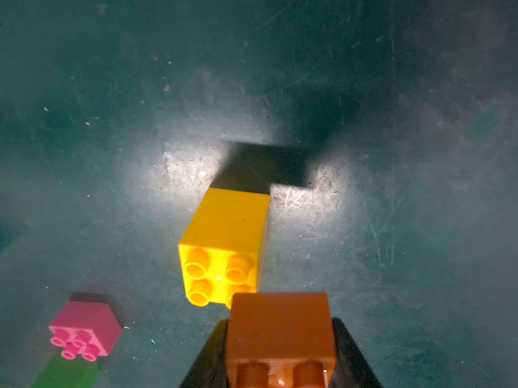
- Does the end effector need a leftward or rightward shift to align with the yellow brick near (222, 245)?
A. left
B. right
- A. left
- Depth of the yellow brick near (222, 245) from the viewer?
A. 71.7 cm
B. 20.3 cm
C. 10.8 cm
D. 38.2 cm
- C. 10.8 cm
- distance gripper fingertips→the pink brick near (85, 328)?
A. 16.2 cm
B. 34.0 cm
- A. 16.2 cm
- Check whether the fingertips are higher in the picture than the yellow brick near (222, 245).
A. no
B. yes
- A. no
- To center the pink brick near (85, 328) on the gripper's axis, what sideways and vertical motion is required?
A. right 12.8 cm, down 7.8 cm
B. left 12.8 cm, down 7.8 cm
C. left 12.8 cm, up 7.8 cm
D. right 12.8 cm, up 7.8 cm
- B. left 12.8 cm, down 7.8 cm
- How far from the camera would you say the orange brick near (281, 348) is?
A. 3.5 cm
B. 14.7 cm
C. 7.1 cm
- C. 7.1 cm
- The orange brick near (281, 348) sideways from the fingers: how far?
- Right 0.2 cm
